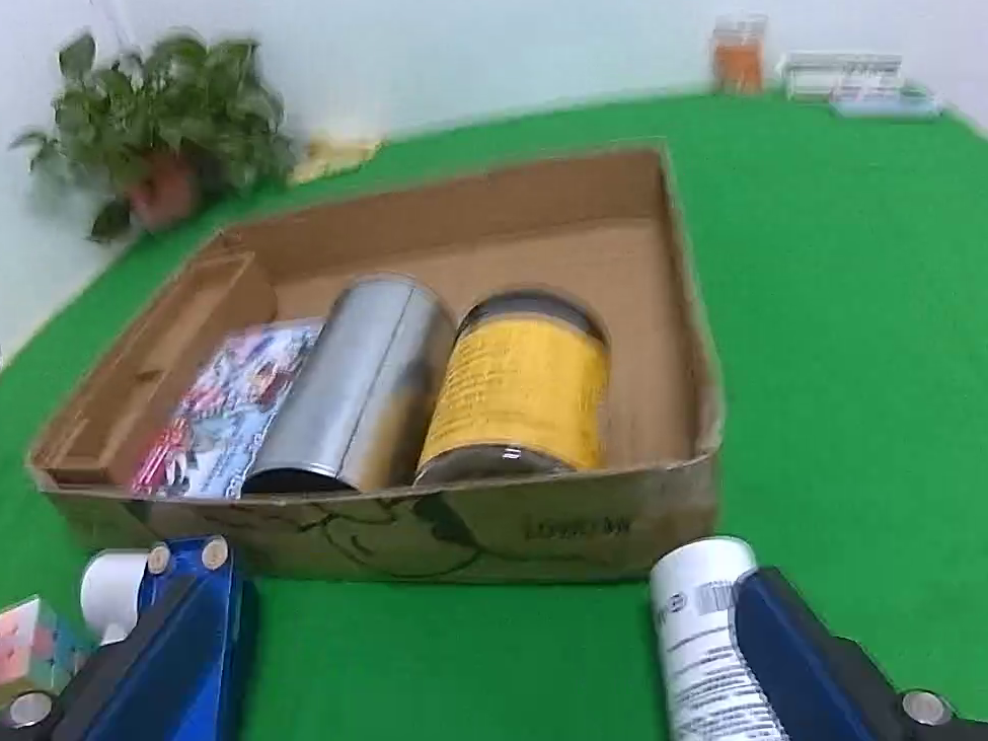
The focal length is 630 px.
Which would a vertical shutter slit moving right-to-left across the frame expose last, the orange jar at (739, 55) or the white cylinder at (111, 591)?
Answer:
the white cylinder
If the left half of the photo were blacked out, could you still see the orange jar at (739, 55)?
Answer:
yes
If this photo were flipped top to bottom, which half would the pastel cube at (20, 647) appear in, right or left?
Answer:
left
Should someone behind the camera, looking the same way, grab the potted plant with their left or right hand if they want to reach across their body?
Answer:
right
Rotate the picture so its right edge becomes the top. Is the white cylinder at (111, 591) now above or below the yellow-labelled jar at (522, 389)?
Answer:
below
